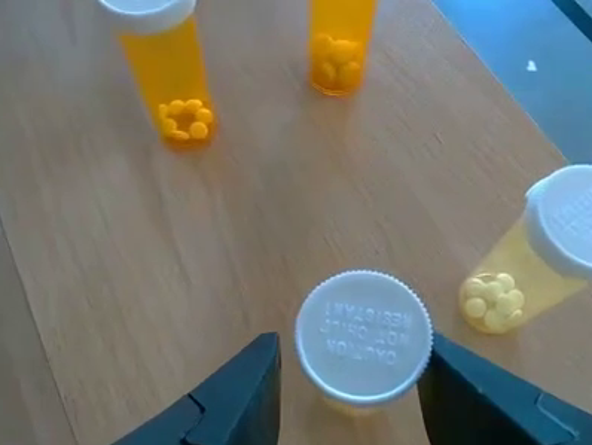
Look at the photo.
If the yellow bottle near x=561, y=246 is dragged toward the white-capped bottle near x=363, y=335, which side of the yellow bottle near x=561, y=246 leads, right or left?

Left.

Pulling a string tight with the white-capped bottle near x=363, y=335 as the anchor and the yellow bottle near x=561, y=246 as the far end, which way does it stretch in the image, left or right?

Right.

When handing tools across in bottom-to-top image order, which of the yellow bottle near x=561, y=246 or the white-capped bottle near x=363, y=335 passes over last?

The yellow bottle.

